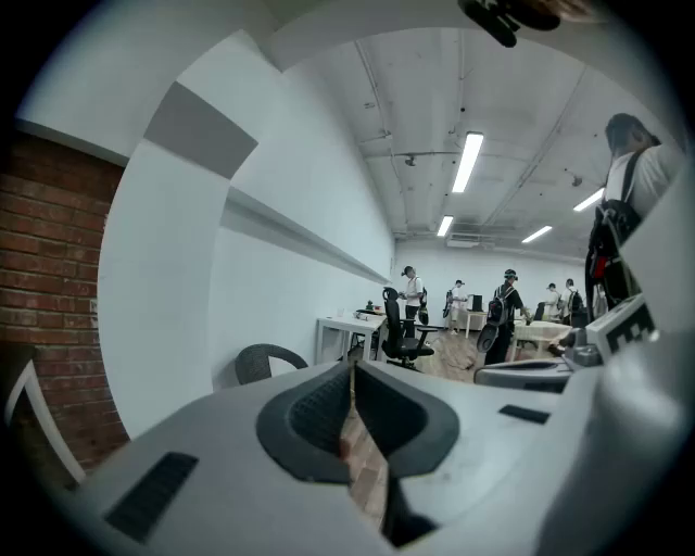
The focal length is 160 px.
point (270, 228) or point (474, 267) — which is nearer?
point (270, 228)

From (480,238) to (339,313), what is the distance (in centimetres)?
505.7

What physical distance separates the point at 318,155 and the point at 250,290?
1.187 metres

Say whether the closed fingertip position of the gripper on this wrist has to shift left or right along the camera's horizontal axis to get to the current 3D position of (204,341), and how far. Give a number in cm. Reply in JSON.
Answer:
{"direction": "left", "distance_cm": 57.8}

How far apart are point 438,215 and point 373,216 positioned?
7.742 feet

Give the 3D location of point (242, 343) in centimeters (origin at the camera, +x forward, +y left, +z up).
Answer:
(85.7, 63.4, -39.6)

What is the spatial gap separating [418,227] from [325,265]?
411.0 cm

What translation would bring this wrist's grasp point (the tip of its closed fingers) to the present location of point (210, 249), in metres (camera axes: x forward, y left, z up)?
(0.422, 0.550, 0.169)

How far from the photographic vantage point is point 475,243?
4182 millimetres

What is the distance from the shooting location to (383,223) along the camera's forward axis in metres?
3.606

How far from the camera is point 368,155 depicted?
217.1cm

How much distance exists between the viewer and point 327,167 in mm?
1321

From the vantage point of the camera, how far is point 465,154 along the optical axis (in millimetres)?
1529

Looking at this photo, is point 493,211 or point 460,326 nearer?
point 493,211

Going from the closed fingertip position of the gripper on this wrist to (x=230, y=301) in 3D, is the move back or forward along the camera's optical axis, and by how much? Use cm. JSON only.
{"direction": "forward", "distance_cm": 68.1}

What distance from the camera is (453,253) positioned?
4759 mm

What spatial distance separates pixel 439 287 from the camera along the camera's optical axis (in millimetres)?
4813

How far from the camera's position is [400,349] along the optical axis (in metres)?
1.685

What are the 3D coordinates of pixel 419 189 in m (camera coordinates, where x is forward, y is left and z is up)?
(3.023, -1.501, 1.860)

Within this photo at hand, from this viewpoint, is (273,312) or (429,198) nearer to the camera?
(273,312)

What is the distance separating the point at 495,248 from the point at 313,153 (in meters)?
5.656

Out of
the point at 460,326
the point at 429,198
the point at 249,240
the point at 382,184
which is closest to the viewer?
the point at 249,240

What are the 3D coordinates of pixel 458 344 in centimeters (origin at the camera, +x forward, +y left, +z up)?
(309.6, -246.5, -147.7)

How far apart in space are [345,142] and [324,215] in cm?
111.5

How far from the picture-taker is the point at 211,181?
48.7cm

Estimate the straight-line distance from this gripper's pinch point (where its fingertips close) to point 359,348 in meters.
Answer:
2.924

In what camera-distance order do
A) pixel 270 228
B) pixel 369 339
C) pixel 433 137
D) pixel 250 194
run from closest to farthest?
pixel 250 194 < pixel 270 228 < pixel 369 339 < pixel 433 137
